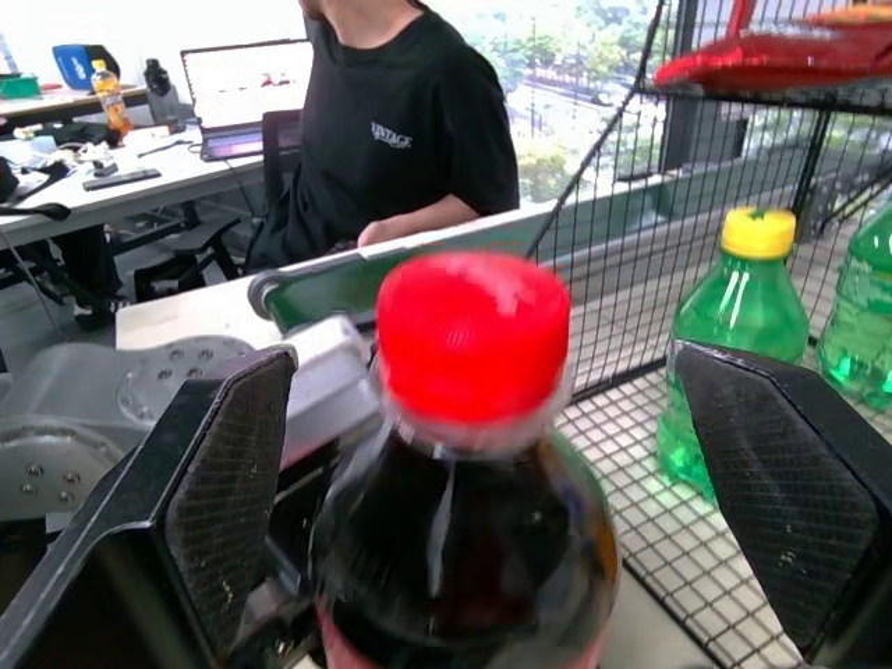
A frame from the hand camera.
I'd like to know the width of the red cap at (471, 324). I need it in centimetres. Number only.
2.7
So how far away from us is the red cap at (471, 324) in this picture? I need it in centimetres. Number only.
7.2
